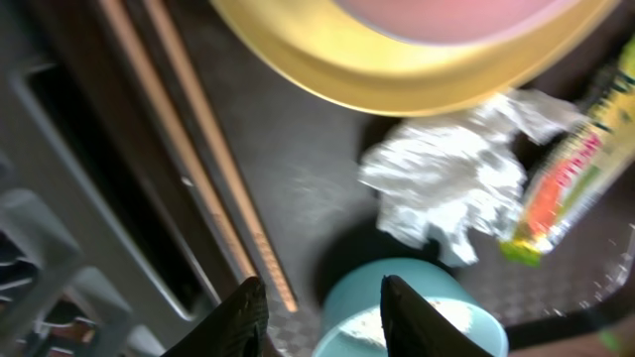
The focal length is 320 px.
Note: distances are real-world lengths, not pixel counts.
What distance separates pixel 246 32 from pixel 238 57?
0.023 metres

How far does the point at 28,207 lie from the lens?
11.9cm

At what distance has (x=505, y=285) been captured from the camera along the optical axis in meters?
0.234

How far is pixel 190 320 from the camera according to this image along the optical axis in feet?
0.632

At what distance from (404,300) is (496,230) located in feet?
0.424

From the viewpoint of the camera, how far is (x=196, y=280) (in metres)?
0.203

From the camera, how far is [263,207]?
190mm

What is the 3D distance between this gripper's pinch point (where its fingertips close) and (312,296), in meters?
0.140

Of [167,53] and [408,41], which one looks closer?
[408,41]

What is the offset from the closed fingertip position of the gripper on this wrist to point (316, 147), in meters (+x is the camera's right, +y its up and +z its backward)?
(-0.001, 0.051, -0.078)

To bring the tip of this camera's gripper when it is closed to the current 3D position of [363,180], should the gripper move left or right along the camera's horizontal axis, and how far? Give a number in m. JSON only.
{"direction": "right", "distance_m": 0.024}

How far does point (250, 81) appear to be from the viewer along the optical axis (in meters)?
0.156

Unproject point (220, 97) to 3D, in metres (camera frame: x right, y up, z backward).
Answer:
(-0.049, 0.040, -0.159)

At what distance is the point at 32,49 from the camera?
13.3 centimetres

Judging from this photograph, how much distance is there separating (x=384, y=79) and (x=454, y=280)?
13.9 cm

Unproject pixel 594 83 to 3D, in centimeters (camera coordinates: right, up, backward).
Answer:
(14.2, 4.9, -16.5)

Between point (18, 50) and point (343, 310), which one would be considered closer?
point (18, 50)

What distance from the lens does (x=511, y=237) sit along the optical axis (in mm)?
186

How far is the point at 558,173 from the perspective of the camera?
174 millimetres

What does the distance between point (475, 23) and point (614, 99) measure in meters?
0.116

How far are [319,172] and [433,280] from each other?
92 millimetres

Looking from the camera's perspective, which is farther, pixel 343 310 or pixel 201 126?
pixel 343 310

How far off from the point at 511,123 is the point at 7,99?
0.212 m

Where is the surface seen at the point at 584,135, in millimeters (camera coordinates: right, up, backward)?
(142, 23, -170)

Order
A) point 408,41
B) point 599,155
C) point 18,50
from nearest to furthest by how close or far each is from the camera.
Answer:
point 408,41 → point 18,50 → point 599,155

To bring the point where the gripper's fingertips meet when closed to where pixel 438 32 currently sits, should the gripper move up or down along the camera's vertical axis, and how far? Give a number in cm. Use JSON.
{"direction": "up", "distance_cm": 8.2}

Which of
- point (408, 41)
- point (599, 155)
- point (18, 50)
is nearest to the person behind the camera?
point (408, 41)
